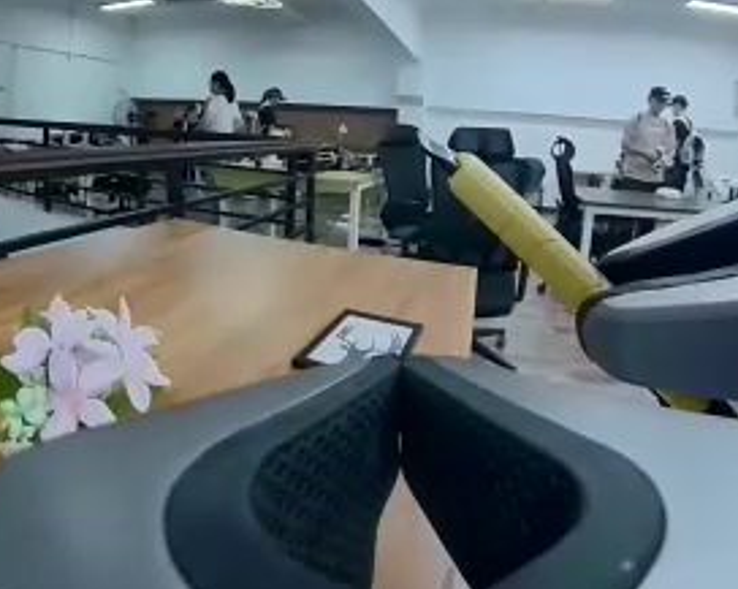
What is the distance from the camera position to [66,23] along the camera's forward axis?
14.172 ft

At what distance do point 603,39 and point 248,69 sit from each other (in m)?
5.15

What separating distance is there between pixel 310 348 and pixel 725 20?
6.88 m

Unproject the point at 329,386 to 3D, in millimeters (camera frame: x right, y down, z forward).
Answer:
(-9, 22, 100)

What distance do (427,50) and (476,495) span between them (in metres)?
5.83

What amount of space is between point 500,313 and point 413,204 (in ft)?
4.12

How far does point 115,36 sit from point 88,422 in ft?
23.78

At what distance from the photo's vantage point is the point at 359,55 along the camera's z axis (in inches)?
198.05

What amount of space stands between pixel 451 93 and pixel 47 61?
580.9 cm

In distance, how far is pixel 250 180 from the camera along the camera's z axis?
2873mm

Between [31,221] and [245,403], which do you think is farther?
[31,221]

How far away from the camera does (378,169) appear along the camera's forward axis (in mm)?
3307

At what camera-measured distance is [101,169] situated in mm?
1094

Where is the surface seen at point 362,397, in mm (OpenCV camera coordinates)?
(-2, 25, 102)

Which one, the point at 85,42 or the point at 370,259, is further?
the point at 85,42

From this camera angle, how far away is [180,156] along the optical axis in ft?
4.54

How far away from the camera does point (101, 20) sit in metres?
4.76

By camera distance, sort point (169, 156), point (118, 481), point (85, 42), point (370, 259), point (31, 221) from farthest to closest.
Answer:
point (85, 42) > point (31, 221) > point (169, 156) > point (370, 259) > point (118, 481)

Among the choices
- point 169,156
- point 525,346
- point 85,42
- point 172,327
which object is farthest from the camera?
point 85,42

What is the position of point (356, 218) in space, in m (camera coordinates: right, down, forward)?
(-0.091, -0.542, 2.946)

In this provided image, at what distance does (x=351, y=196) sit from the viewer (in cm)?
290.9

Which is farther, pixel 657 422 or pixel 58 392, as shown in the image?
pixel 58 392

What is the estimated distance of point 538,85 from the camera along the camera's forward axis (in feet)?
15.29
